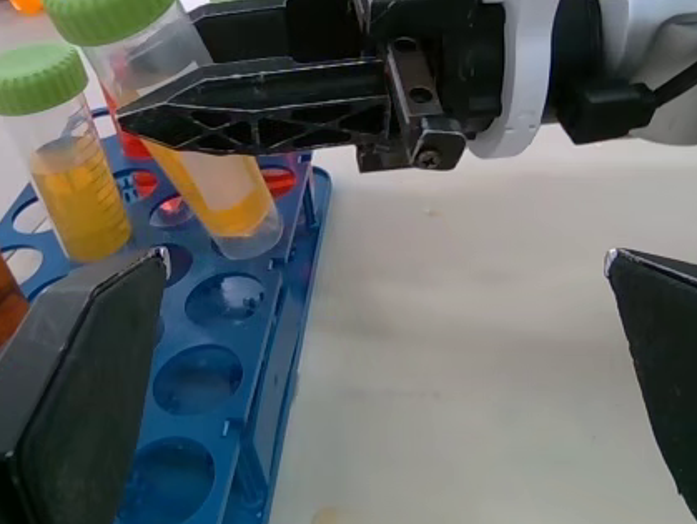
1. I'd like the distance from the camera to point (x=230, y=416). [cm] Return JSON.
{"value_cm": 18.7}
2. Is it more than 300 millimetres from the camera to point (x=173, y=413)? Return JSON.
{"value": false}
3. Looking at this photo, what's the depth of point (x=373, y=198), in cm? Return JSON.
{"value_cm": 35.7}
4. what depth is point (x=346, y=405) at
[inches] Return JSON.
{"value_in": 10.2}
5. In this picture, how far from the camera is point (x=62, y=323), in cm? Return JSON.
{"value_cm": 7.2}
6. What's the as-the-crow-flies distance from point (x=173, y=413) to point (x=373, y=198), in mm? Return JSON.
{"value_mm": 190}
